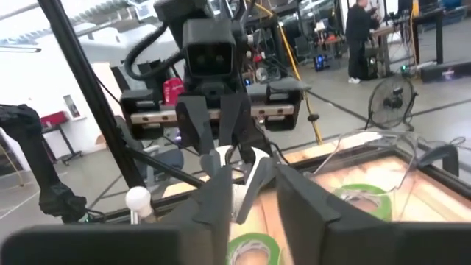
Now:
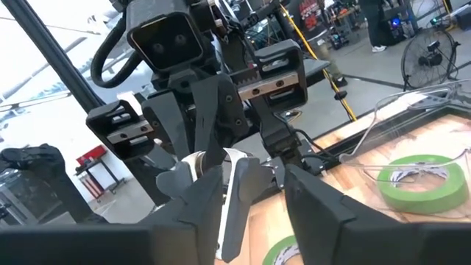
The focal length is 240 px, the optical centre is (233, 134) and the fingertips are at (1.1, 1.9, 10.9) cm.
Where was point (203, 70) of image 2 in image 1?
[227, 85]
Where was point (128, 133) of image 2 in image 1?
[150, 118]
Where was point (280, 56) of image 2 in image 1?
[285, 91]
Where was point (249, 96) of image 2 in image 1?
[255, 113]
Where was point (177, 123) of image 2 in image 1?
[204, 121]
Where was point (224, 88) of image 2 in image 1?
[245, 105]
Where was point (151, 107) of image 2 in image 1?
[184, 103]
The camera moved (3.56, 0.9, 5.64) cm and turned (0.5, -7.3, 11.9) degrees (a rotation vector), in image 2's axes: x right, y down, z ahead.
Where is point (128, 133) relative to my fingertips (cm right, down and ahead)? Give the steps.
Same point in image 1: (150, 118)
Lens distortion: small
With the camera's turn undone = (150, 118) rotated by (-0.5, 7.3, -11.9) degrees = (182, 134)
Parallax in x = 182 - 128 = 54 px
Pixels from centre = 182 - 233 = -51 px
Depth = (focal length · move right - pixels from centre · move ahead) / parallax = (240 · 3.56 - (-51) · 5.64) / 54 = (854.4 - (-287.64)) / 54 = 1142.04 / 54 = 21.1 cm
Right of the camera = (x - centre x) · depth / focal length = (128 - 233) · 21.1 / 240 = -9.2 cm
Down from the camera = (y - centre y) · depth / focal length = (133 - 134) · 21.1 / 240 = -0.1 cm
Offset = (right, down, depth) - fingertips = (-9.2, -0.1, 21.1) - (1.1, 1.9, 10.9) = (-10.3, -2.0, 10.2) cm
Between the fingers? no
